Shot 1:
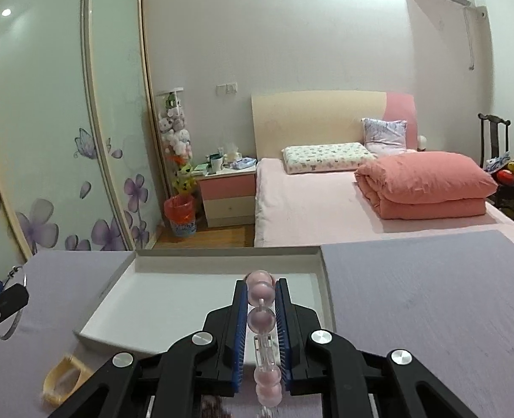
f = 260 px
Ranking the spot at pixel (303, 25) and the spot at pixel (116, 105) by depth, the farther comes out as the spot at pixel (303, 25).
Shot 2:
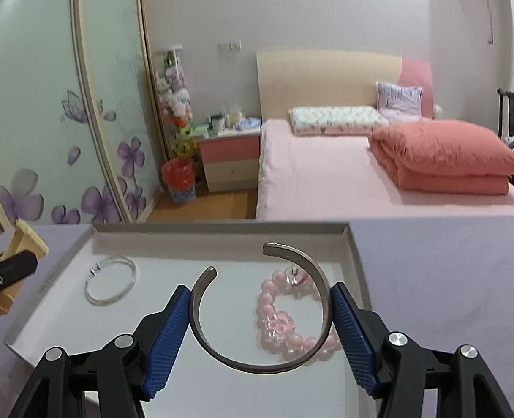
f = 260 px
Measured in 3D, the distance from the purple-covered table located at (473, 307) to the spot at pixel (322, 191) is 0.86 metres.
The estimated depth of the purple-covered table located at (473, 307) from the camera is 0.17 metres.
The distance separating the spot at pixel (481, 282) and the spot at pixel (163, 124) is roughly 2.20 metres.
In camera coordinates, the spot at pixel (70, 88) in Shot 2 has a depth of 1.01 metres.
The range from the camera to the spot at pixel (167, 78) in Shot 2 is 1.71 metres.
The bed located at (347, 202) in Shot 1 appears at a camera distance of 1.33 metres.
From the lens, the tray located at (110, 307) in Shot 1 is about 0.34 metres away.
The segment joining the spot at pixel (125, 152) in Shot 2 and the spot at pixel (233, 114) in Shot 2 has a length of 0.85 metres.
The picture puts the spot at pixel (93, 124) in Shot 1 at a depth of 1.31 metres.
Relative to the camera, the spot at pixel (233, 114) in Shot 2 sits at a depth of 1.93 metres.
